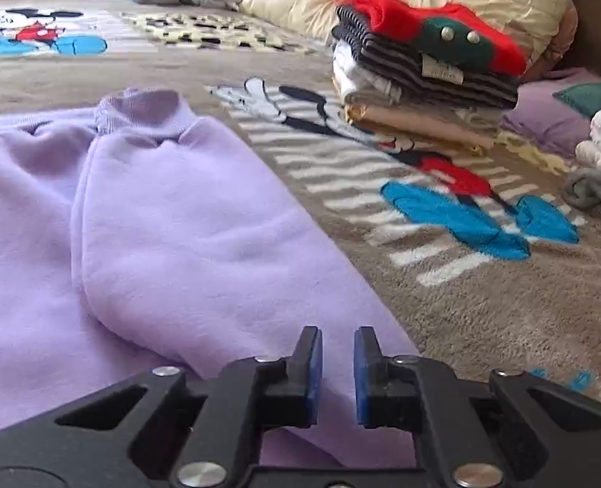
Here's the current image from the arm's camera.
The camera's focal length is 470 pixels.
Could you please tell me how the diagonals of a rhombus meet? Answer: The diagonals of a rhombus bisect each other at right angles.
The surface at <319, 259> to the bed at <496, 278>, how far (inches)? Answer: Approx. 5.6 inches
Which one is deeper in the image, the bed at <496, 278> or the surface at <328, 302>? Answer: The bed at <496, 278>
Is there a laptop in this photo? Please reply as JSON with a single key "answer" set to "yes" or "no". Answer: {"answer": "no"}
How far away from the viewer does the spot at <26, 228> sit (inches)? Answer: Approx. 8.2 inches
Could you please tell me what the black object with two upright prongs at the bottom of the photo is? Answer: A robot-style gripper
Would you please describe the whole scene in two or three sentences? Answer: A light purple garment is spread out on a soft brown cover decorated with cartoon mouse figures and pale stripes. Behind it is a stack of folded clothes with a red item on top, and more fabric lies at the back and right. The dark jaws of a gripper reach in from the bottom edge.
